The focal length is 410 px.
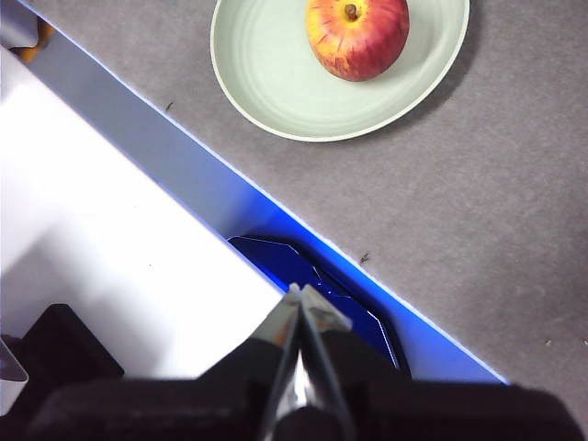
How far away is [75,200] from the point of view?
15.18 inches

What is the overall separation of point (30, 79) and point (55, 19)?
2.66 inches

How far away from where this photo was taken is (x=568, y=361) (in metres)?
0.263

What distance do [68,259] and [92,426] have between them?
37.1cm

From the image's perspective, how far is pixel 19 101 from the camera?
0.429m

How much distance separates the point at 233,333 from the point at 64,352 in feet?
0.484

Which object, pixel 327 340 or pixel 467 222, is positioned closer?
pixel 327 340

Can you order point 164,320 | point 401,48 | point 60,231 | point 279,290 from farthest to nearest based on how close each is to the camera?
1. point 60,231
2. point 164,320
3. point 279,290
4. point 401,48

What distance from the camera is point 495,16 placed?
1.034 ft

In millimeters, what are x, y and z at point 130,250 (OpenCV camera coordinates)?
(-148, 27, 361)

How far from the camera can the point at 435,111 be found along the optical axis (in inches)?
12.36

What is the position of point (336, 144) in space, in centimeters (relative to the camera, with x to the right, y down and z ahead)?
(2.8, -5.9, 33.0)

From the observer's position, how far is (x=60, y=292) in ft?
1.217

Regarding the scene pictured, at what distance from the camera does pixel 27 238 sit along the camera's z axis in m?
0.391

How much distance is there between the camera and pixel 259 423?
69 millimetres

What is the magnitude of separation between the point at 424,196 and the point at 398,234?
0.034m

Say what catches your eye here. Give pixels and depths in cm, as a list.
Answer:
- apple (358, 35): 27.0 cm
- plate (277, 74): 35.3 cm

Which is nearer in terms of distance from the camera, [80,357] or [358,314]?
[80,357]
